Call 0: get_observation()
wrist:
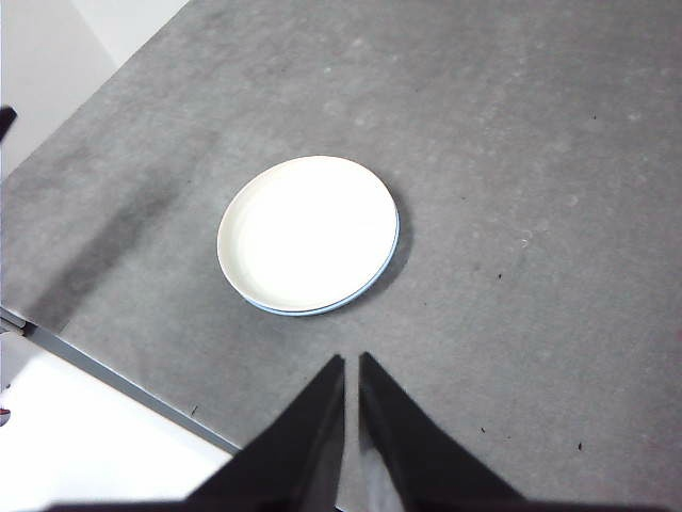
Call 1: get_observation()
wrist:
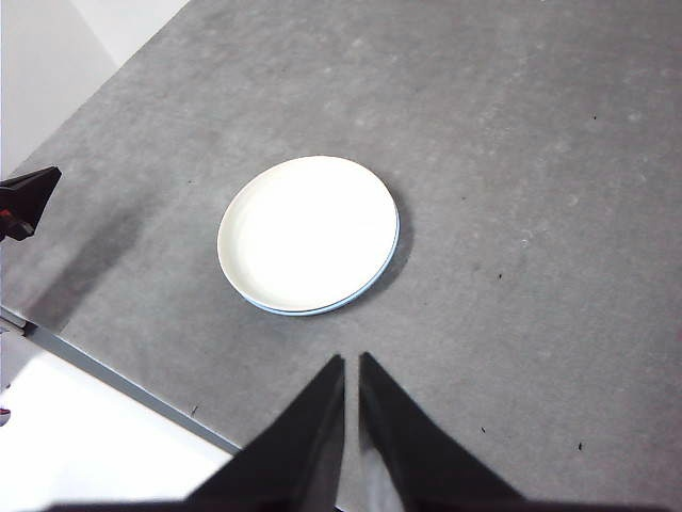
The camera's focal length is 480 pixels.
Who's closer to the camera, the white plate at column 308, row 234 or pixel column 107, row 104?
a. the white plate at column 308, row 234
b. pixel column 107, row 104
a.

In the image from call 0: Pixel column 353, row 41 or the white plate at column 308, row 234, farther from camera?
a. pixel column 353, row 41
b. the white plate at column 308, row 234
a.

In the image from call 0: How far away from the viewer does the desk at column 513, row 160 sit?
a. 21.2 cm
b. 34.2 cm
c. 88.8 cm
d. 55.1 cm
d.

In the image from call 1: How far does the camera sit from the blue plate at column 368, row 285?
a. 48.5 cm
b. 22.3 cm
a.

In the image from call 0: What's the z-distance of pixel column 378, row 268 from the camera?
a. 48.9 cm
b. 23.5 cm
a.

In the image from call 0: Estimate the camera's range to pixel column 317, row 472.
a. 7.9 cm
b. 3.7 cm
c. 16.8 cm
a.

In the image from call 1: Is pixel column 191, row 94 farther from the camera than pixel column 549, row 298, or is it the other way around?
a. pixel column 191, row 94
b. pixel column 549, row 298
a.

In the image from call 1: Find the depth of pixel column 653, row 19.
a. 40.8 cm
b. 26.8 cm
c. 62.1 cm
c.

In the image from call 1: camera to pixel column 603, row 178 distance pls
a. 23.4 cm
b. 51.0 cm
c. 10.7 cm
b.

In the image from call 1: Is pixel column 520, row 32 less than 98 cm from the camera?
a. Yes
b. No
a.

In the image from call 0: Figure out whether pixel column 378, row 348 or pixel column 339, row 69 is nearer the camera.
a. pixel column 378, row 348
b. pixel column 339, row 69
a.

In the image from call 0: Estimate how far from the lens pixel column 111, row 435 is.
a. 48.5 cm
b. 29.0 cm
a.

